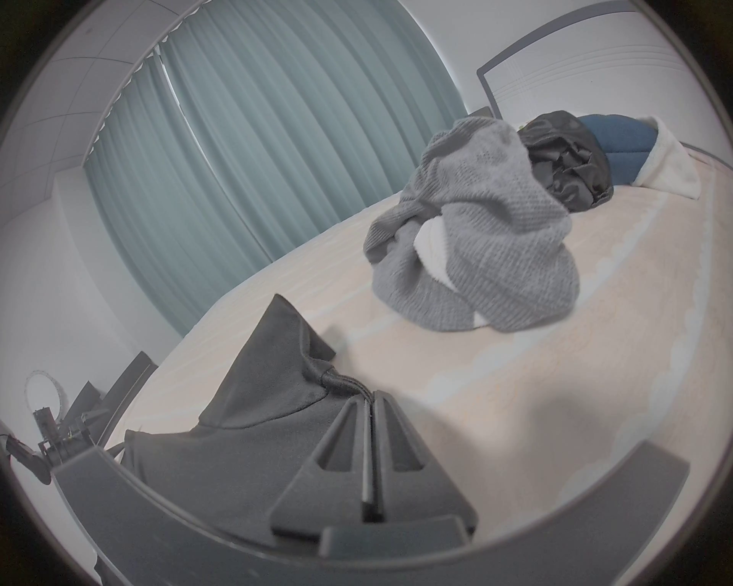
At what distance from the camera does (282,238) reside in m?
1.309

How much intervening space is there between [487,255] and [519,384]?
6.6 centimetres

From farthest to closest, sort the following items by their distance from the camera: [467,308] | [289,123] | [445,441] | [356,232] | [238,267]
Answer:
[238,267]
[289,123]
[356,232]
[467,308]
[445,441]

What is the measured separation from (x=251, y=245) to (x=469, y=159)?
153.7 centimetres

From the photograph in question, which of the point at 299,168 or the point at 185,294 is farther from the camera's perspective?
the point at 185,294

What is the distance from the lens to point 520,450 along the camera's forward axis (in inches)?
2.08

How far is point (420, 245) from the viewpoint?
15.6 centimetres

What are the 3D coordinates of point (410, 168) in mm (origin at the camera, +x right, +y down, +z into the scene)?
(286, -802, 1120)

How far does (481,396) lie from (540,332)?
5.0 centimetres

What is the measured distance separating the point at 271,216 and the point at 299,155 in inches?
17.58

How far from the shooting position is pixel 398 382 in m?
0.110

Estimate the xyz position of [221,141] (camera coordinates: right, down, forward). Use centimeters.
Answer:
(-97.7, -102.4, 93.4)

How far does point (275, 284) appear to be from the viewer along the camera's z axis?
49.9cm

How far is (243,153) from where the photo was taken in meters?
1.002

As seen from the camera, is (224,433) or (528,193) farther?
(224,433)

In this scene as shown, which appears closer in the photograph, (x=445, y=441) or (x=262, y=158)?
(x=445, y=441)

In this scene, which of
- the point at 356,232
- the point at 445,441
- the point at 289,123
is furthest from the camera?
the point at 289,123

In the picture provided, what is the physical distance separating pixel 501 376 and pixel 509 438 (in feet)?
0.101

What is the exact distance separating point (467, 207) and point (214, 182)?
164.8 cm

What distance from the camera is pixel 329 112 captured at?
92.6 cm

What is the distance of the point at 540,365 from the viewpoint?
0.243 feet

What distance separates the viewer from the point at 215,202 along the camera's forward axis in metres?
1.134

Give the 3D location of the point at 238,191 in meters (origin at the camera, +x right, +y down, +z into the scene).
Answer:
(-0.876, -0.702, 1.120)
